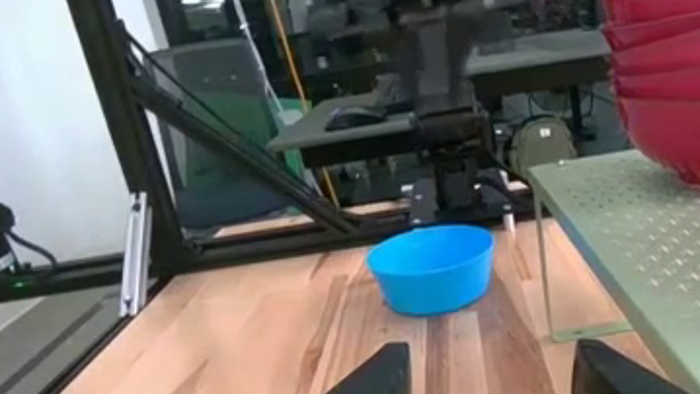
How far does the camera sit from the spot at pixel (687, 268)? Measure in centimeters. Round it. Roughly 23 cm.
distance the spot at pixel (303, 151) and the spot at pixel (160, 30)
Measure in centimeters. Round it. Roughly 307 cm.
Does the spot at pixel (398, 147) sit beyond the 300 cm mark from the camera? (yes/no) No.
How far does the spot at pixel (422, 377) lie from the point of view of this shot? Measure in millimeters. Roughly 455 mm.
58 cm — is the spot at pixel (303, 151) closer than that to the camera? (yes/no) No.
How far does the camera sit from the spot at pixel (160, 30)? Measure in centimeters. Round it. Roughly 402 cm.
